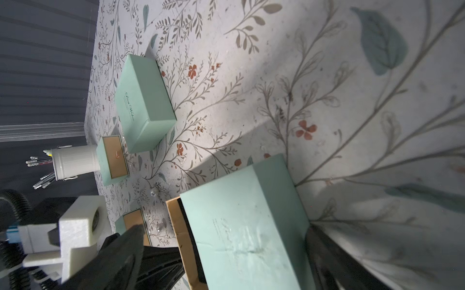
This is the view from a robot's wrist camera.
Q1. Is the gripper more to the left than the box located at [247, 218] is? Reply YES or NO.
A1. YES

